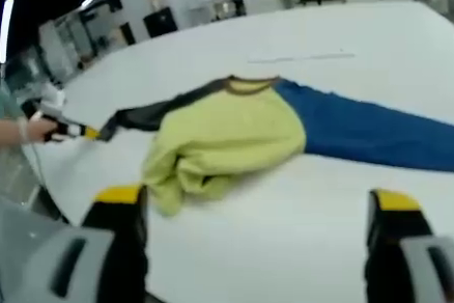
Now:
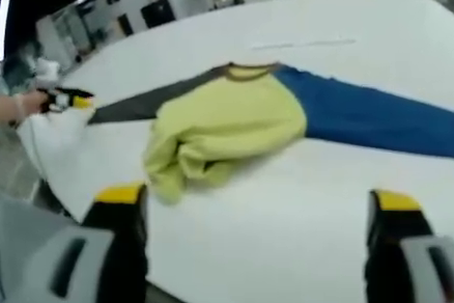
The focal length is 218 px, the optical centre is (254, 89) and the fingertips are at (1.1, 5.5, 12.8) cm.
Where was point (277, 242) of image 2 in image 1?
[274, 255]
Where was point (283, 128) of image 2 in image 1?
[282, 143]
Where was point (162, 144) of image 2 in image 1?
[161, 158]
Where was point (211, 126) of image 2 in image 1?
[211, 140]
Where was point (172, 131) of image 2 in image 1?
[171, 145]
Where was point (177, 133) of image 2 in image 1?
[177, 147]
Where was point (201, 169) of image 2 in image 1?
[200, 183]
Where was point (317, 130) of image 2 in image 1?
[316, 145]
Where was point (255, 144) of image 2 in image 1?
[254, 160]
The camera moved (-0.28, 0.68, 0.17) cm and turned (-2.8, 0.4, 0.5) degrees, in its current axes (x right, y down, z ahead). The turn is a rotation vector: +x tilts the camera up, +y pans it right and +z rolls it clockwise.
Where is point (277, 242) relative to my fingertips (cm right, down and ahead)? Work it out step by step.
Same point in image 1: (274, 255)
Lens distortion: too large to triangulate
Depth by eye ≈ 18.9 cm
Right of the camera ≈ 2.5 cm
Down from the camera ≈ 16.2 cm
Offset = (right, down, depth) − fingertips = (2.5, 16.2, 18.9) − (1.1, 5.5, 12.8) = (1.4, 10.7, 6.1) cm
Is that point where the fingertips would close? no
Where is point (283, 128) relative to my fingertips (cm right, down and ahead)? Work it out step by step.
Same point in image 1: (282, 143)
Lens distortion: small
Corrected for the turn = (282, 143) rotated by (2.8, -0.4, -0.5) degrees = (281, 132)
Parallax in y = 132 − 128 = 4 px, too small to triangulate
Depth by eye ≈ 31.3 cm
Right of the camera ≈ 4.3 cm
Down from the camera ≈ 5.7 cm
Offset = (right, down, depth) − fingertips = (4.3, 5.7, 31.3) − (1.1, 5.5, 12.8) = (3.2, 0.2, 18.5) cm
Is that point where the fingertips would close? no
